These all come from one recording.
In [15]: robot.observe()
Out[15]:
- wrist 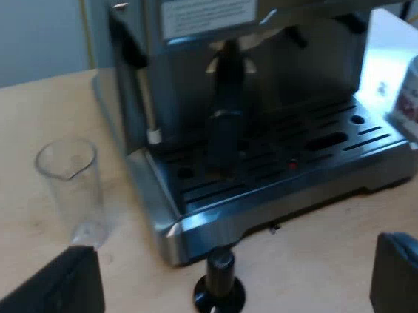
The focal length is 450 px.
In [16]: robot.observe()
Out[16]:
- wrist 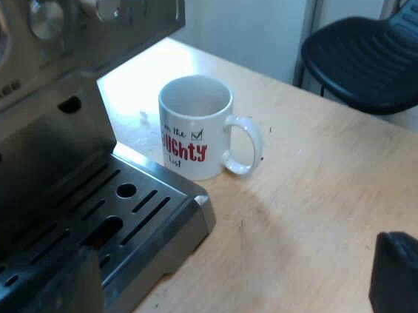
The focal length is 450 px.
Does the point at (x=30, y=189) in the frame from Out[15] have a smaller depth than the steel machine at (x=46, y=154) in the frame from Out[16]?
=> No
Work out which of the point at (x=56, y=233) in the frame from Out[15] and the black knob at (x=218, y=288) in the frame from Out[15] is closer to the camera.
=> black knob at (x=218, y=288) in the frame from Out[15]
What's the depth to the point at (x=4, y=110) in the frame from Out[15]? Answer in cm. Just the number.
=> 64.3
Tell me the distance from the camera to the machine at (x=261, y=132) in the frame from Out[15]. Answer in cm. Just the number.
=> 52.2
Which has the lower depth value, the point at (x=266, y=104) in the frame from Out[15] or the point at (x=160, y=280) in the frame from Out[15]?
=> point at (x=160, y=280) in the frame from Out[15]
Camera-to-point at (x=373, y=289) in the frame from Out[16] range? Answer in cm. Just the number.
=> 11.8
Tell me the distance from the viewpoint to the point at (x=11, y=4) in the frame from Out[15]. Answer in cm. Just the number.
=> 91.6
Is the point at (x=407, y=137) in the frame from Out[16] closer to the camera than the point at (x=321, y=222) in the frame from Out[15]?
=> No
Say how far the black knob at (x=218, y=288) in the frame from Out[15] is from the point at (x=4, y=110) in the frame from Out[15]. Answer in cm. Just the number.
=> 42.7
